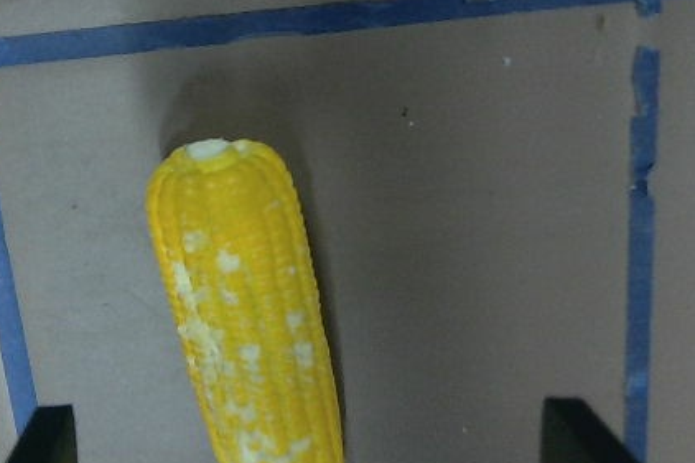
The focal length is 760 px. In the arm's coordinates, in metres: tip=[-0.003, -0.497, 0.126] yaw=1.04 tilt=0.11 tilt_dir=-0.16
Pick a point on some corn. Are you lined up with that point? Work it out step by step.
Corn: pixel (249, 341)
Spot straight below the gripper: (275, 284)
Error right in the image ~ -0.009 m
Error up in the image ~ -0.019 m
Image right, in the arm's axes = (cos(yaw), sin(yaw)) = (cos(1.04), sin(1.04)) = (0.506, 0.862)
Image up, in the arm's axes = (-sin(yaw), cos(yaw)) = (-0.862, 0.506)
Move = error right * image right + error up * image up = -0.009 * (0.506, 0.862) + (-0.019) * (-0.862, 0.506) = (0.012, -0.017) m
New position = tip + move = (-0.003, -0.497) + (0.012, -0.017) = (0.009, -0.514) m
Length of the move = sqrt(0.012**2 + (-0.017)**2) = 0.021 m
Lined up (within 0.02 m)? 0.021 >= 0.02, so no
